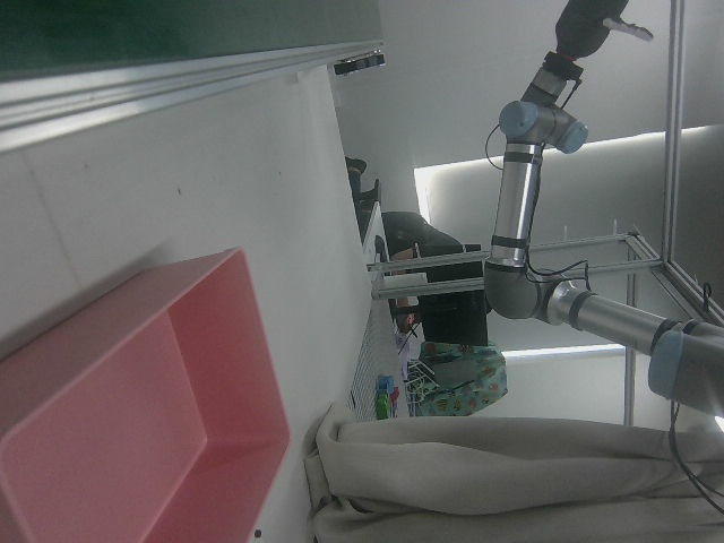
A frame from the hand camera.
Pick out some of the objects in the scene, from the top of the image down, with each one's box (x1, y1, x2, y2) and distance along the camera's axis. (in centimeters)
1. pink plastic box: [0, 250, 290, 543]; 51.8 cm
2. beige curtain: [305, 405, 724, 543]; 87.9 cm

